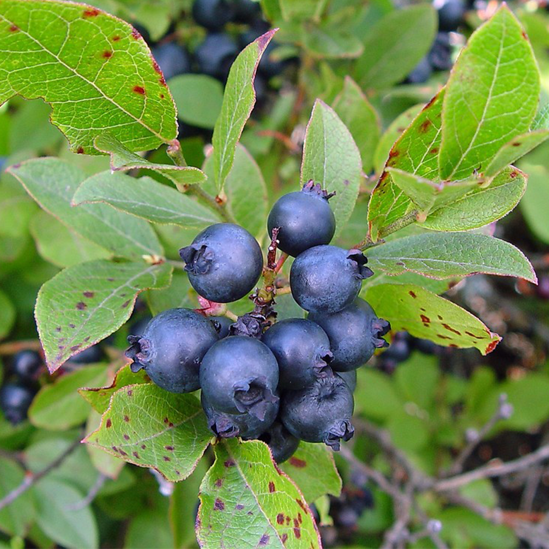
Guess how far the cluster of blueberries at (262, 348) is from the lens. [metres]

0.112

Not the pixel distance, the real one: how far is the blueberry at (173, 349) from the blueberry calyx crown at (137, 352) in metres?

0.006

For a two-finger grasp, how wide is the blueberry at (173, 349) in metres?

0.011

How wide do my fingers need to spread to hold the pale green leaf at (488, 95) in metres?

0.011

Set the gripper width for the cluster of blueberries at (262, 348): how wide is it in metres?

0.035

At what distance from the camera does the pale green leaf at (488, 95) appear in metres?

0.104

